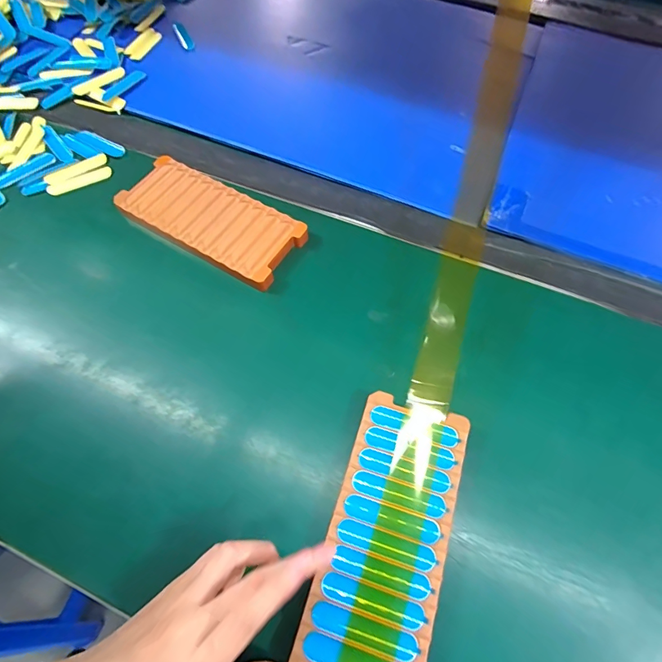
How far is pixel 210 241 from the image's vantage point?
1.176ft

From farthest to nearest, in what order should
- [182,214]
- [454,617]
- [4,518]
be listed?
[182,214] > [4,518] > [454,617]

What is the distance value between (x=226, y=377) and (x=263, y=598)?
0.163m

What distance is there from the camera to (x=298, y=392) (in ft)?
1.011

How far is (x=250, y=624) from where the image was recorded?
185mm

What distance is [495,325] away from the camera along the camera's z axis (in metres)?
0.332

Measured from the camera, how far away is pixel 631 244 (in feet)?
1.209

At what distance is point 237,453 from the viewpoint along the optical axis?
0.288 meters

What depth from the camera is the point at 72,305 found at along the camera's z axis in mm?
349

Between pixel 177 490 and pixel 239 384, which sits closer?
pixel 177 490

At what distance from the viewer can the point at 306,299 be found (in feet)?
1.132

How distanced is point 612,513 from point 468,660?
5.53 inches

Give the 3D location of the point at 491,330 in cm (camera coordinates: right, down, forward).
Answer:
(13.4, 0.0, 32.9)

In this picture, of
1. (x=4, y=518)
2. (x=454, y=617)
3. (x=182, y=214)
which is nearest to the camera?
(x=454, y=617)

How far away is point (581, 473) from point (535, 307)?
0.447ft

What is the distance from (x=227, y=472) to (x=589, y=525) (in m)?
0.256

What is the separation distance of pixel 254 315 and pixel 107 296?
13.7cm

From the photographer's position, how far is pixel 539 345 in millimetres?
326

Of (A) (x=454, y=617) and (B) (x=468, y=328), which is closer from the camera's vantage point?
(A) (x=454, y=617)

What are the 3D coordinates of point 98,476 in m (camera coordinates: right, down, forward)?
(-0.167, 0.105, 0.283)

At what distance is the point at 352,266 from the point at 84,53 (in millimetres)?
471

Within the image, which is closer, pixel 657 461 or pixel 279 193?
pixel 657 461

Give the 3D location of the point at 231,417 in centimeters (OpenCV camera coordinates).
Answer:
(-7.5, 6.6, 29.9)
